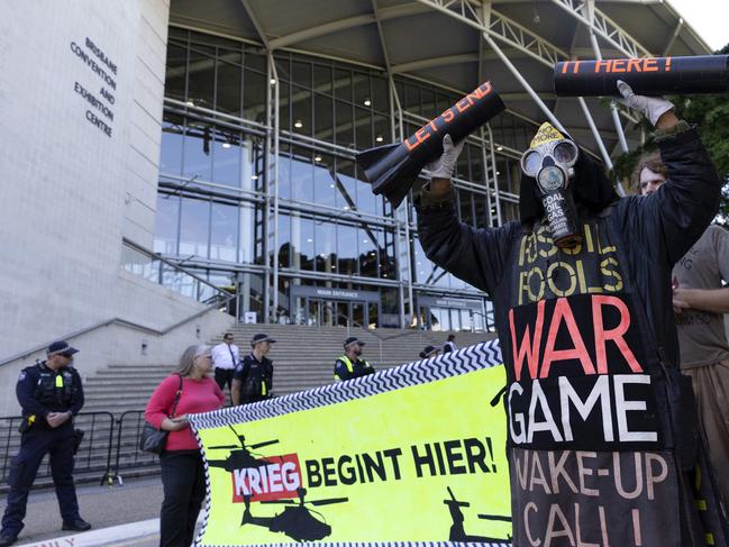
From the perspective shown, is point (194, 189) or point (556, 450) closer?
point (556, 450)

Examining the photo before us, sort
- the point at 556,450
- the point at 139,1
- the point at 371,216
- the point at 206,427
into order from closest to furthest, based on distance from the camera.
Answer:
1. the point at 556,450
2. the point at 206,427
3. the point at 139,1
4. the point at 371,216

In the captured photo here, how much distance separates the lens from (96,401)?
11.4 metres

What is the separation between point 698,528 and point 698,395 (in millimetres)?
764

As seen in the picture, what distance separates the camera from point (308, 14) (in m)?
26.4

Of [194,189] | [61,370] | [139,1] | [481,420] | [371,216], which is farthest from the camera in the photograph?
[371,216]

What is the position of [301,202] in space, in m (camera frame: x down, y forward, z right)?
(-3.77, 28.45, -3.35)

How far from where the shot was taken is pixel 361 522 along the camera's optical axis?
3186 mm

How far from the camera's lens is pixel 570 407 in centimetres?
164

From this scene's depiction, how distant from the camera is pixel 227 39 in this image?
27703 millimetres

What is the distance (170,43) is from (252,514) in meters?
27.4

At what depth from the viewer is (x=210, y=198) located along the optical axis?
2602cm

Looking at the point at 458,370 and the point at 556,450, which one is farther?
the point at 458,370

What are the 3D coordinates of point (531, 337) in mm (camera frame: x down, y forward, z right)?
(210, 1753, 550)

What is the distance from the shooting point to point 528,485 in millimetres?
1703

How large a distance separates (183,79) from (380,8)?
10.3 metres

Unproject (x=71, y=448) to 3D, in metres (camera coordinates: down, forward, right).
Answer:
(1.90, 5.79, -3.18)

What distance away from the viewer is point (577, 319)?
167 centimetres

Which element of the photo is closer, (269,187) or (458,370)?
(458,370)

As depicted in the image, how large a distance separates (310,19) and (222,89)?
18.7 feet

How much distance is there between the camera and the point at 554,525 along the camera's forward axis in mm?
1629

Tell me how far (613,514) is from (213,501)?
333 cm

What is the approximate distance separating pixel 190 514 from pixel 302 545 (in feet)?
3.89
